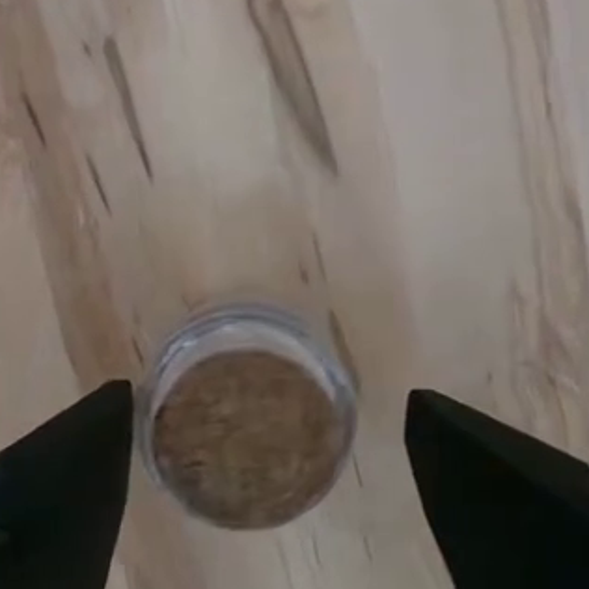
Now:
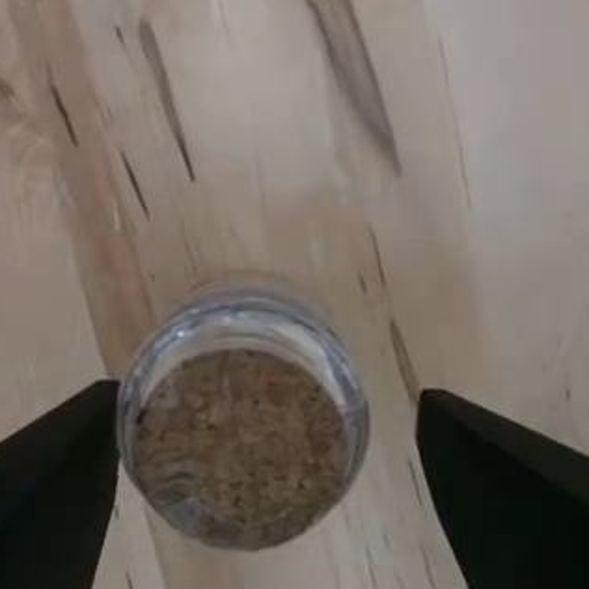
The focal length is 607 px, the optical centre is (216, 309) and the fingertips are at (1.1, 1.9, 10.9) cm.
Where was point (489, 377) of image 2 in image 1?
[422, 364]
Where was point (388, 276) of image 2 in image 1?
[328, 272]
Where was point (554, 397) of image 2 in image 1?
[478, 383]
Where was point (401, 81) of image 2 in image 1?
[338, 97]
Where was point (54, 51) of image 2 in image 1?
[26, 60]
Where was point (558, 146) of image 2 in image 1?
[475, 154]
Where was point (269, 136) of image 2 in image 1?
[221, 144]
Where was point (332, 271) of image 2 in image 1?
[277, 266]
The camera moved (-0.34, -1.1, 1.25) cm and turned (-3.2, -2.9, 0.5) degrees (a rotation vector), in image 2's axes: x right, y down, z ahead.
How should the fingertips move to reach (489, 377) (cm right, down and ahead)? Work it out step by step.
In image 1: (422, 364)
Lens distortion: small
With the camera's turn undone = (422, 364) rotated by (3.2, 2.9, -0.5) degrees = (456, 329)
Shift in y = 329 - 377 = -48 px
Pixels from centre = 329 - 309 = 20 px
Depth = (focal length * move down - pixels from centre * move ahead) / shift = (607 * (-1.1) - 20 * 1.25) / (-48) = (-667.7 - 25) / (-48) = -692.7 / (-48) = 14.4 cm
Right of the camera = (x - centre x) * depth / focal length = (489 - 216) * 14.4 / 607 = 6.5 cm
Down from the camera = (y - centre y) * depth / focal length = (377 - 309) * 14.4 / 607 = 1.6 cm
Offset = (right, down, depth) - fingertips = (6.5, 1.6, 14.4) - (1.1, 1.9, 10.9) = (5.4, -0.3, 3.5) cm
Would closing now pinch that exact spot? no
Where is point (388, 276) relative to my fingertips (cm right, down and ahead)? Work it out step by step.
In image 1: (328, 272)
Lens distortion: small
With the camera's turn undone = (328, 272) rotated by (3.2, 2.9, -0.5) degrees = (360, 236)
Shift in y = 236 - 276 = -40 px
Pixels from centre = 236 - 309 = -73 px
Depth = (focal length * move down - pixels from centre * move ahead) / shift = (607 * (-1.1) - (-73) * 1.25) / (-40) = (-667.7 - (-91.25)) / (-40) = -576.45 / (-40) = 14.4 cm
Right of the camera = (x - centre x) * depth / focal length = (388 - 216) * 14.4 / 607 = 4.1 cm
Down from the camera = (y - centre y) * depth / focal length = (276 - 309) * 14.4 / 607 = -0.8 cm
Offset = (right, down, depth) - fingertips = (4.1, -0.8, 14.4) - (1.1, 1.9, 10.9) = (3.0, -2.7, 3.5) cm
Would closing now pinch that exact spot? no
